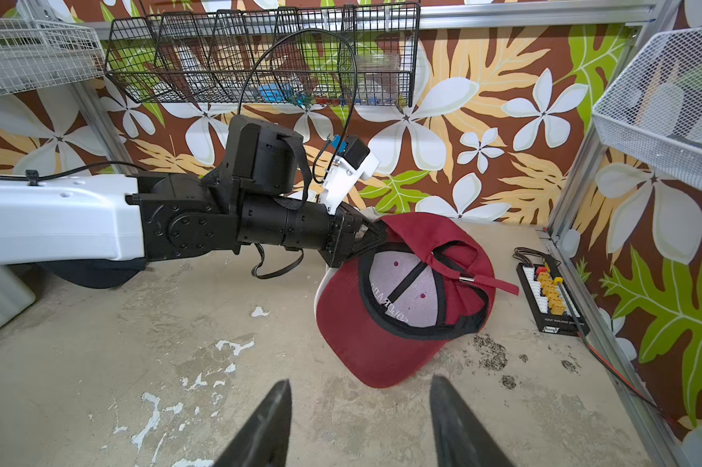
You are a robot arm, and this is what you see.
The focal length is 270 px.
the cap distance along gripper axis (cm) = 31.4
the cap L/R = right
